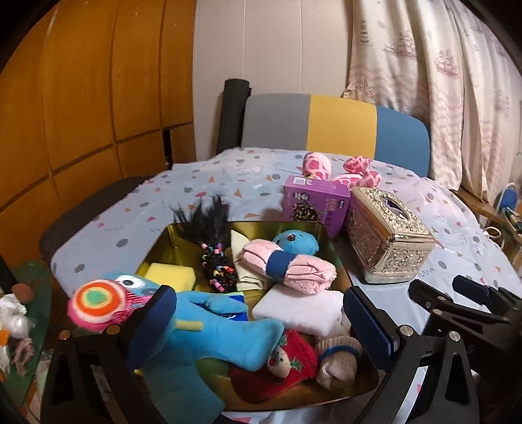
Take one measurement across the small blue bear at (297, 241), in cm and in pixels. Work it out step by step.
True size ≈ 7.3 cm
Edges: (272, 240), (318, 243)
Size in pixels = √((318 - 272)² + (243 - 240)²) = 46 px
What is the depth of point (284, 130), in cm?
99.7
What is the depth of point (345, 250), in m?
0.349
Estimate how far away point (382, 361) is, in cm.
5.9
